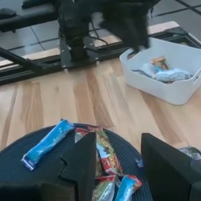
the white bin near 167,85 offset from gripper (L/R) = right: 14.3cm
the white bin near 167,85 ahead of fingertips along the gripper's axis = 35.0cm
